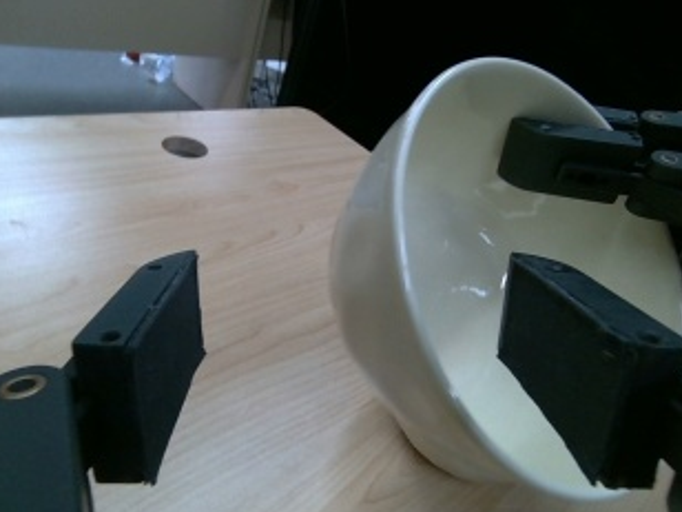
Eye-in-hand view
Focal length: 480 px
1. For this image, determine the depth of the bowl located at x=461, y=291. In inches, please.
Relative to the camera, the bowl located at x=461, y=291 sits at a depth of 7.5 in.
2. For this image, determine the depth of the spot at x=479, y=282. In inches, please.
Relative to the camera, the spot at x=479, y=282 sits at a depth of 7.5 in.
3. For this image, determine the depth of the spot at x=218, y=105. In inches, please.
Relative to the camera, the spot at x=218, y=105 sits at a depth of 84.4 in.
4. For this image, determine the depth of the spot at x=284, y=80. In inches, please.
Relative to the camera, the spot at x=284, y=80 sits at a depth of 63.6 in.
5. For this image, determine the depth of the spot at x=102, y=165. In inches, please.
Relative to the camera, the spot at x=102, y=165 sits at a depth of 17.2 in.
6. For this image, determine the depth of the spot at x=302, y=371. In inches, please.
Relative to the camera, the spot at x=302, y=371 sits at a depth of 12.7 in.
